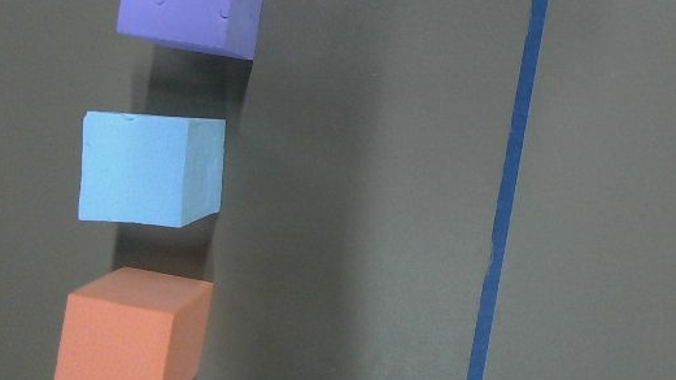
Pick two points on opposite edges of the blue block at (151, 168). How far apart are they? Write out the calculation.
True size ≈ 5.7 cm
Edge pixels: (147, 225), (155, 116)
Size in pixels = √((155 - 147)² + (225 - 116)²) = 109 px
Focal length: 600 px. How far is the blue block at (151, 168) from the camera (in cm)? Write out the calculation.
Depth = focal length × true size / size in pixels = 600 × 5.7 / 109 = 31.4 cm
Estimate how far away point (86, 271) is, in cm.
39.4
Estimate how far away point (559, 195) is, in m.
0.39
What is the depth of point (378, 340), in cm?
39.4
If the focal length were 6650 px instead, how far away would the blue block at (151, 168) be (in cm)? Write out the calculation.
Depth = focal length × true size / size in pixels = 6650 × 5.7 / 109 = 347.8 cm
